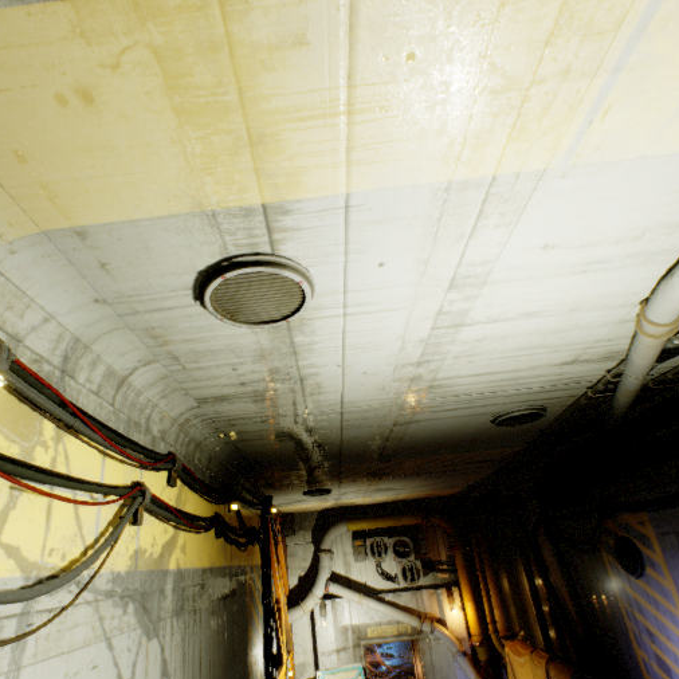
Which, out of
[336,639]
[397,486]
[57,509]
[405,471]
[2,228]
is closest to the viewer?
[2,228]

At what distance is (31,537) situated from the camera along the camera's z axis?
7.94 feet

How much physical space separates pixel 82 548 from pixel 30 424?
1.06m

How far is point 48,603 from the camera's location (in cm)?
247

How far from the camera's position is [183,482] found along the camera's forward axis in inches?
204

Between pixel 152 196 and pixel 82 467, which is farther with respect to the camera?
pixel 82 467

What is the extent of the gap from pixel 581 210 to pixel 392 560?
15.0 metres

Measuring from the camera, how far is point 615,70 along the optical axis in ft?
6.95

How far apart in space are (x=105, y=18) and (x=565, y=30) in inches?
70.3

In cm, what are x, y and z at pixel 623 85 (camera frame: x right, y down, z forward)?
(129, -115, 219)

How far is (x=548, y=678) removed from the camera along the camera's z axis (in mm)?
10681

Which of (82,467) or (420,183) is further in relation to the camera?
(82,467)

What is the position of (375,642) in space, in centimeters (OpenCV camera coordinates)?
(123, 1075, 1445)

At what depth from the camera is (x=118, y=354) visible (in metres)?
3.57

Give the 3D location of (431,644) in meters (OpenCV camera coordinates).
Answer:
(3.15, 10.61, 14.27)

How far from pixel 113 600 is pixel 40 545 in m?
1.11

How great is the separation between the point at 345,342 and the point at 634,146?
2421 mm

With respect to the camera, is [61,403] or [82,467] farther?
[82,467]

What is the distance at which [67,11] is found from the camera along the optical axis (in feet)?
5.12

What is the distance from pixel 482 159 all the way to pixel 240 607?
318 inches

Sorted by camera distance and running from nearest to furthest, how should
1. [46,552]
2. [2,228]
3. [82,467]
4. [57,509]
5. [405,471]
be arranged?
1. [2,228]
2. [46,552]
3. [57,509]
4. [82,467]
5. [405,471]

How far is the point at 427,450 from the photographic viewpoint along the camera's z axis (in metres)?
8.71

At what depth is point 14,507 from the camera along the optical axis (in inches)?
91.3
